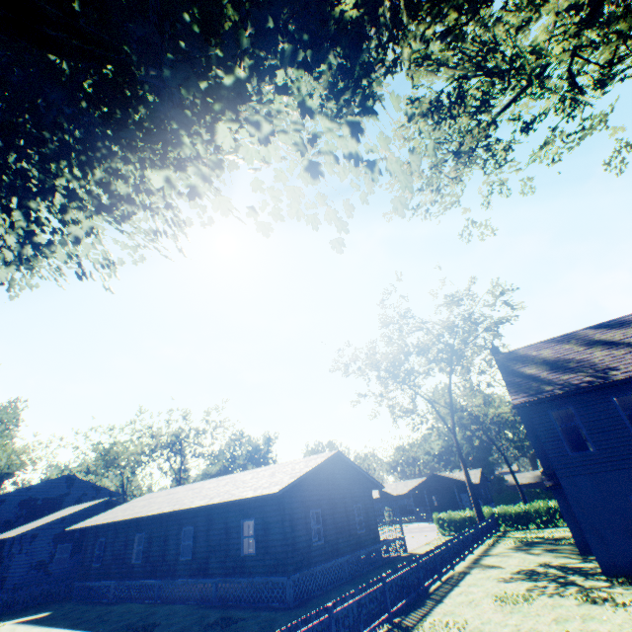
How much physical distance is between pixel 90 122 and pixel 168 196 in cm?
346

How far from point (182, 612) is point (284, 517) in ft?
22.3

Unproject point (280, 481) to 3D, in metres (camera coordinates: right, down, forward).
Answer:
(-1.88, 8.87, 16.95)

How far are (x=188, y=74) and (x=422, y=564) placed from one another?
62.8 ft

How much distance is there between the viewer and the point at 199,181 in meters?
7.04

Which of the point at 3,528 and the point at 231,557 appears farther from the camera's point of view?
the point at 3,528

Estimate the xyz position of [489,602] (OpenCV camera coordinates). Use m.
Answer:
(6.21, 10.28, 11.33)

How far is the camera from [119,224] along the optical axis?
10.4 meters

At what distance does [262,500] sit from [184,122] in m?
17.3

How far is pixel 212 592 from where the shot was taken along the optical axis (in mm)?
16484

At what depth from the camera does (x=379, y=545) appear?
70.7 ft

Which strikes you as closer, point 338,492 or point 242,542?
point 242,542

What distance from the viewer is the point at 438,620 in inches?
402

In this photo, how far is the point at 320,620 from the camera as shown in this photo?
8.18 metres

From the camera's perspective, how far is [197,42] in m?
5.55

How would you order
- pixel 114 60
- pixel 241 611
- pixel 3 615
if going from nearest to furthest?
pixel 114 60
pixel 241 611
pixel 3 615

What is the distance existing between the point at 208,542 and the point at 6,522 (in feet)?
92.2

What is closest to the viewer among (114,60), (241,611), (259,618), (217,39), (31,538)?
(217,39)

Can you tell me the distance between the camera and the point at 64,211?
8.72 m

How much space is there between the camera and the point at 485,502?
176 feet

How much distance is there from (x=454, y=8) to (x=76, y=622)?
29464 millimetres

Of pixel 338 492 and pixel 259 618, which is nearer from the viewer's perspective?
pixel 259 618

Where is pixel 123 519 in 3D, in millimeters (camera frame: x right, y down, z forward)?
(-12707, 13491, 20906)
